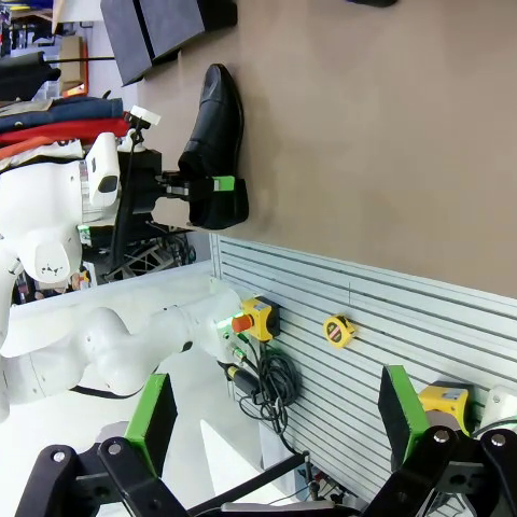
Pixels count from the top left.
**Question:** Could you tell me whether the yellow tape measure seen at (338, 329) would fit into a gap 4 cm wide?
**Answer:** no

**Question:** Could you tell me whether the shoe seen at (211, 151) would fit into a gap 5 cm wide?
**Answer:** no

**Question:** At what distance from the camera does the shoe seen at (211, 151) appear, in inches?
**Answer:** 23.3 in

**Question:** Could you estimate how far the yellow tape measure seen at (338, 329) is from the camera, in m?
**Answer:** 0.714 m

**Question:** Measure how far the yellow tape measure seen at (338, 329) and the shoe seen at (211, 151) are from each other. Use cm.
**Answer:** 38.9 cm

